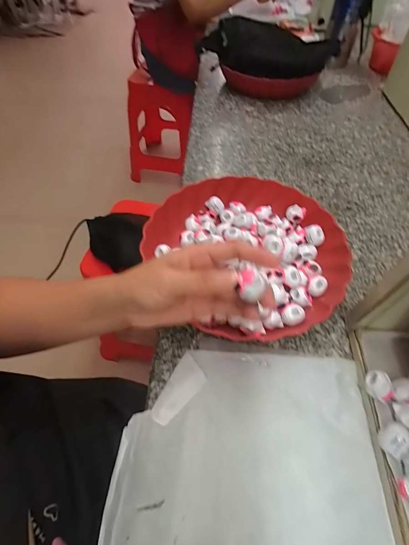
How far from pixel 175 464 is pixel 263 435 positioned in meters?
0.08

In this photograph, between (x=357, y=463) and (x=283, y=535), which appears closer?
(x=283, y=535)

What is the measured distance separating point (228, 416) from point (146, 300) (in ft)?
0.47

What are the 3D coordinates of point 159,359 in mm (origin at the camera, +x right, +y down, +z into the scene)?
(-49, 94, 306)

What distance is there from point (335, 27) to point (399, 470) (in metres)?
0.95

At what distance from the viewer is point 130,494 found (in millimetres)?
240

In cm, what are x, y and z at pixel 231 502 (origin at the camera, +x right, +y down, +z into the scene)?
(2.2, 19.0, 23.4)

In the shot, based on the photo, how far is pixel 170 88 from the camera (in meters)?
1.42

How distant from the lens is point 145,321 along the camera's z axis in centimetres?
24.1

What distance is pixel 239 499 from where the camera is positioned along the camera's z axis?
0.773 ft

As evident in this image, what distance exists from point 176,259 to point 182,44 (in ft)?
4.94

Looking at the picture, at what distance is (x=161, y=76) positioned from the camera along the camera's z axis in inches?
54.09

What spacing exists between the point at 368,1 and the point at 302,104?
1.055 feet

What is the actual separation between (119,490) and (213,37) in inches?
34.94

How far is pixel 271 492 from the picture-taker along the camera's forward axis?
239 mm

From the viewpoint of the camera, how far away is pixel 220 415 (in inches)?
10.57

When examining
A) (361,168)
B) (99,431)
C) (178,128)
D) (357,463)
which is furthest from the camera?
(178,128)

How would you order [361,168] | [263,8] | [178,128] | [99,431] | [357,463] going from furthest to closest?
[178,128] > [263,8] > [361,168] > [99,431] > [357,463]

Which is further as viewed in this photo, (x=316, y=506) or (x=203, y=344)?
(x=203, y=344)

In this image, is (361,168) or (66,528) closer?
(66,528)

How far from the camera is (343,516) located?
0.23 meters

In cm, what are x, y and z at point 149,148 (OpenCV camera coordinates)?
(-40.0, -90.4, 207.0)

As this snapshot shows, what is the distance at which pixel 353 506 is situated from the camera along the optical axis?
0.24 meters
